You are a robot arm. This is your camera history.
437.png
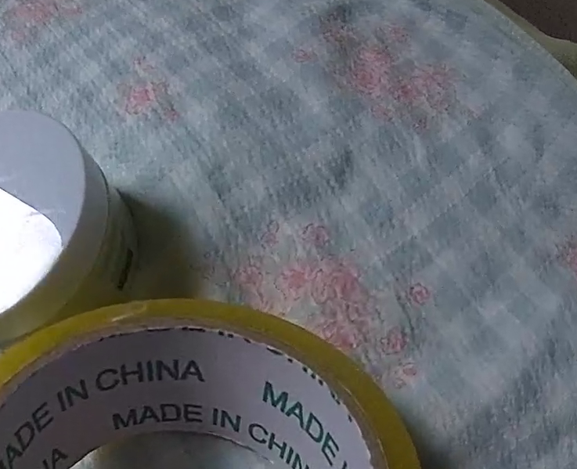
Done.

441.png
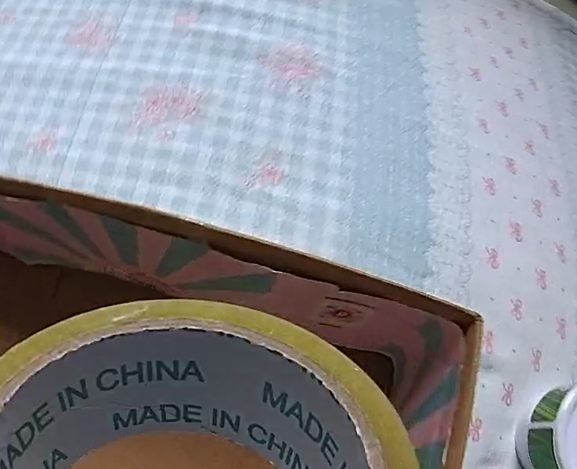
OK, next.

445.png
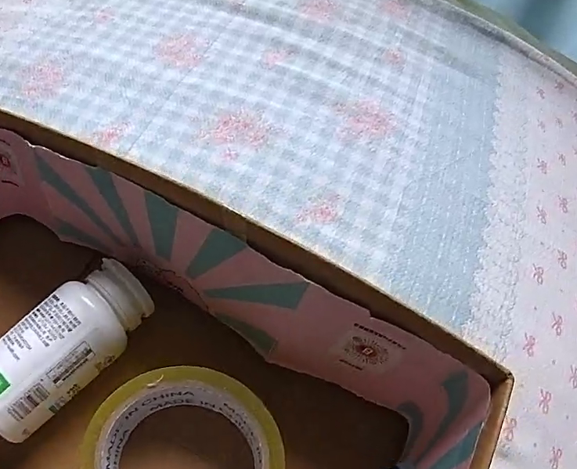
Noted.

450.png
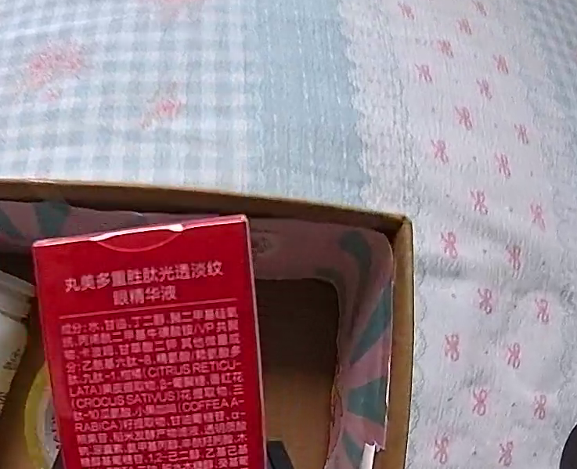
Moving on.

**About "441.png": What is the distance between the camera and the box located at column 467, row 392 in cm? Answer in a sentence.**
Seen from the camera, the box located at column 467, row 392 lies at a depth of 19.3 centimetres.

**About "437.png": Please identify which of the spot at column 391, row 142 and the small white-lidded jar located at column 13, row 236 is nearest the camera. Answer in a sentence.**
Of the spot at column 391, row 142 and the small white-lidded jar located at column 13, row 236, the camera is closer to the small white-lidded jar located at column 13, row 236.

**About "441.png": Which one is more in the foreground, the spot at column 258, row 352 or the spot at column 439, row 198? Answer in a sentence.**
Between the spot at column 258, row 352 and the spot at column 439, row 198, the one closer to the camera is the spot at column 258, row 352.

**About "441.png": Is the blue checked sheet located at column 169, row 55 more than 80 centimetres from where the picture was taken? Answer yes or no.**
No.

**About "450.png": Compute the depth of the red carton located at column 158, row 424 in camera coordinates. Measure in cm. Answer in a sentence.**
The z-distance from the camera to the red carton located at column 158, row 424 is 8.3 centimetres.

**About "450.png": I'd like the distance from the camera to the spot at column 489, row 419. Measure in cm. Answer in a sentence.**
The distance from the camera to the spot at column 489, row 419 is 26.1 centimetres.

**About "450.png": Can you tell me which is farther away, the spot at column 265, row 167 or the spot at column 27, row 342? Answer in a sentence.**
Between the spot at column 27, row 342 and the spot at column 265, row 167, the one that lies farther from the camera is the spot at column 265, row 167.

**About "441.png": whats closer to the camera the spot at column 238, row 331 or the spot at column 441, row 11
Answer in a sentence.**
Of the spot at column 238, row 331 and the spot at column 441, row 11, the shallower in depth is the spot at column 238, row 331.

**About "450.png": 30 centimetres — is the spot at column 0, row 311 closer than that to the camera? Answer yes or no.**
Yes.

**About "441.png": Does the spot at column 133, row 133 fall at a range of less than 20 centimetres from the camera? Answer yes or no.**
No.

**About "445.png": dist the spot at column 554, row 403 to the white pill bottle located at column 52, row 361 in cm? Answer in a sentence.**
The distance of the spot at column 554, row 403 from the white pill bottle located at column 52, row 361 is about 32.1 centimetres.

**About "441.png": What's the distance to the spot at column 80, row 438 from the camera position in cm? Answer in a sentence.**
The spot at column 80, row 438 appears at a camera distance of 10.2 centimetres.

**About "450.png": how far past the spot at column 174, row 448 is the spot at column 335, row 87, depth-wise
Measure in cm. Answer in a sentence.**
The front-to-back separation from the spot at column 174, row 448 back to the spot at column 335, row 87 is 22.0 centimetres.

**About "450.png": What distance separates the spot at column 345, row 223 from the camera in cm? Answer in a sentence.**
The camera sees the spot at column 345, row 223 at a depth of 18.0 centimetres.

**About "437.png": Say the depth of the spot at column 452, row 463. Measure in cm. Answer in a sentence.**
Relative to the camera, the spot at column 452, row 463 sits at a depth of 12.4 centimetres.

